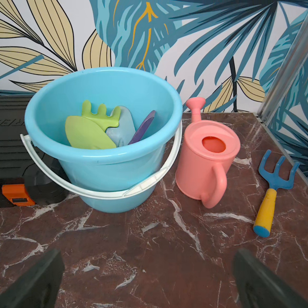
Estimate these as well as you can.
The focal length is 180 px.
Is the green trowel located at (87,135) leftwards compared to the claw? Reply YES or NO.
YES.

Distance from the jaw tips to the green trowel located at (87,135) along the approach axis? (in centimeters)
Something like 23.7 cm.

